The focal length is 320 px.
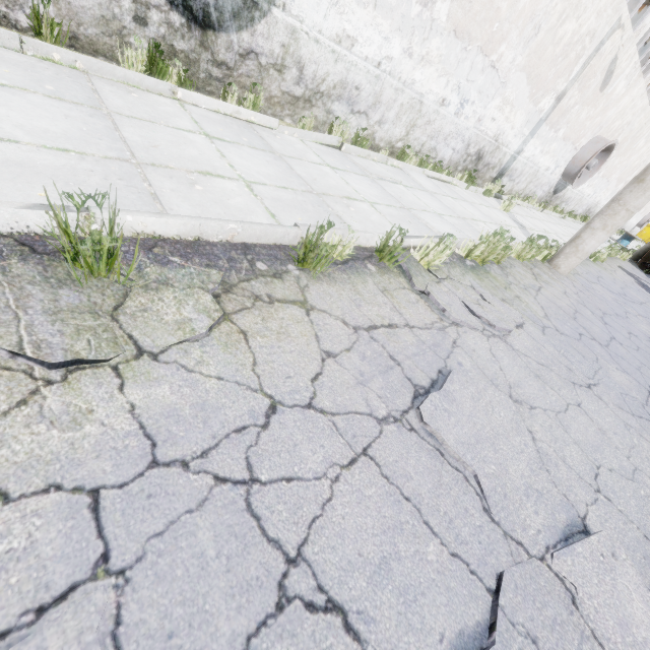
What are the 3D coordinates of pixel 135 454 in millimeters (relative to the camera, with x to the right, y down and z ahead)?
(-714, 488, 1225)

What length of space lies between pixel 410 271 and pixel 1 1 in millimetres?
5107

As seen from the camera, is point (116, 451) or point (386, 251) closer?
point (116, 451)

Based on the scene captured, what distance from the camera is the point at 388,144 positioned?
7.80 metres

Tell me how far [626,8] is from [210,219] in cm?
1378

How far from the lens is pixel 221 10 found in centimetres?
438

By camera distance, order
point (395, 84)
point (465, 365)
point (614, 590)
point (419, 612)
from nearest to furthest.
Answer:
point (419, 612), point (614, 590), point (465, 365), point (395, 84)

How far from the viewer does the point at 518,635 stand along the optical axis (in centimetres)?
132

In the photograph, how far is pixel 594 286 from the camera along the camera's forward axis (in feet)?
25.1

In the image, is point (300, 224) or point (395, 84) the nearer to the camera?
point (300, 224)

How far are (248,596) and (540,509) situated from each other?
175 centimetres

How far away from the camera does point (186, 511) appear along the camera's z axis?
1.17 meters

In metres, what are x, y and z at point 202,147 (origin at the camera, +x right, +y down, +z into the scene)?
(-1.33, -1.92, 3.52)

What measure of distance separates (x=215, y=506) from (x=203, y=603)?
0.92 ft

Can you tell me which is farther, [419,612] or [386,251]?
[386,251]

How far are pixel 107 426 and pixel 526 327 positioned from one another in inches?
166

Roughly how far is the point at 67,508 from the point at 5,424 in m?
0.38

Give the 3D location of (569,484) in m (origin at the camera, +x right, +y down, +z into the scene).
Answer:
(1.64, 1.08, 2.19)

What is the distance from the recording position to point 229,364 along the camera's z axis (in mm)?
1693

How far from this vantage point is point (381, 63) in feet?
20.3

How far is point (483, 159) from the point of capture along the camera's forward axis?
416 inches

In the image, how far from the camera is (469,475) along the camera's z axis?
186 cm

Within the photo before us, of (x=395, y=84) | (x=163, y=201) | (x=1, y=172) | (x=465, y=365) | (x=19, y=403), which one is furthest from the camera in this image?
(x=395, y=84)
